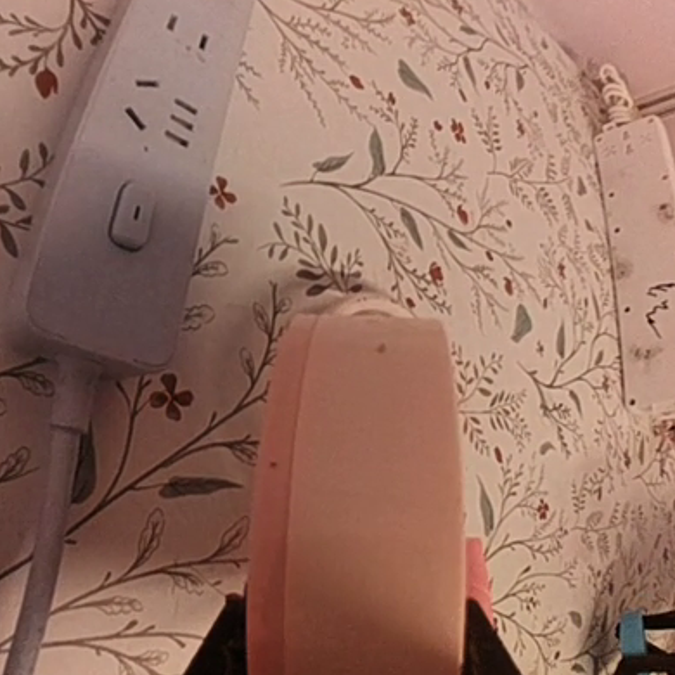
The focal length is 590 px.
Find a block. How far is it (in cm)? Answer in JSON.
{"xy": [359, 507], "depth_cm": 7.2}
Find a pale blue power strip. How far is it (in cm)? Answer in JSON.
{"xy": [139, 135], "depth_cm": 15.0}
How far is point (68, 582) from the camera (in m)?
0.137
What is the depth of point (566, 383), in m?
0.389
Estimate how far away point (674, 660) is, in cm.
30.1
